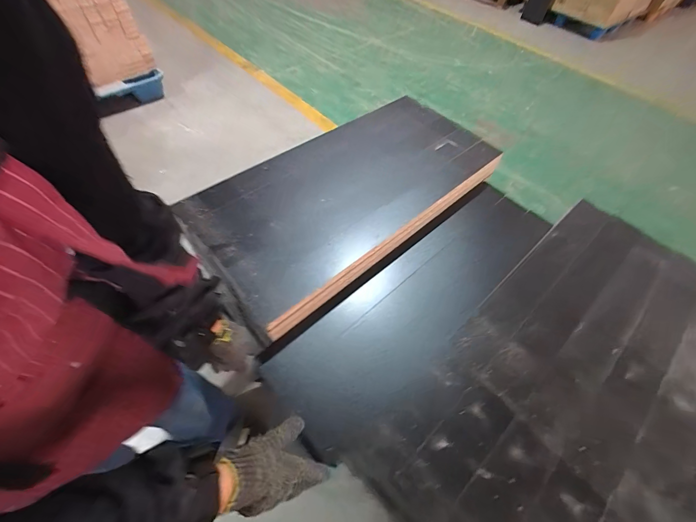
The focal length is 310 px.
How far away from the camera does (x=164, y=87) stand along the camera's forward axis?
186.0cm

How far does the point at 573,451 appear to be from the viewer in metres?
0.447

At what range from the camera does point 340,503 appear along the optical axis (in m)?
0.811

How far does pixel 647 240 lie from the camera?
0.679 metres

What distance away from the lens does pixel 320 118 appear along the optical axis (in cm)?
194.1

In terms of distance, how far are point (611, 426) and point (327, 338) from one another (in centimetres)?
46.9

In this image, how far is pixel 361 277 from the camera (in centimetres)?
67.1

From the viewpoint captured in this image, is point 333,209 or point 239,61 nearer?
point 333,209

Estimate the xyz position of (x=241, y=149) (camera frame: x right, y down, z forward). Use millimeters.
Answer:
(-636, -669, 1829)

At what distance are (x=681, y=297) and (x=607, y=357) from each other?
9.67 inches

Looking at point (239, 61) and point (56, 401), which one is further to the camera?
point (239, 61)

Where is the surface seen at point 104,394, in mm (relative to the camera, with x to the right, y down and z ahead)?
(-350, 192, 439)

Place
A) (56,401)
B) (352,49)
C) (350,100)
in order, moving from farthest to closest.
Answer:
(352,49) → (350,100) → (56,401)

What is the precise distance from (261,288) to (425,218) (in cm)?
41.3

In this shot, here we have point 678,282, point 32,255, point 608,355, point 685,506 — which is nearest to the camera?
point 32,255

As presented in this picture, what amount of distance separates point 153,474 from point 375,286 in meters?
0.473

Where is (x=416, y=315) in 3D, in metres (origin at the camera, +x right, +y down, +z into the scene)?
(0.139, 0.110, 0.620)

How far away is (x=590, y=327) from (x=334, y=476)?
2.369 ft

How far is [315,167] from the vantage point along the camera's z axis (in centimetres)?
76.6

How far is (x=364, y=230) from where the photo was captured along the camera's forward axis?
2.219 ft

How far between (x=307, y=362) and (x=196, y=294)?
244 millimetres

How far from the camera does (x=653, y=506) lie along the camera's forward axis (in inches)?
16.46

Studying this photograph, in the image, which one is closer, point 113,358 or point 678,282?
point 113,358
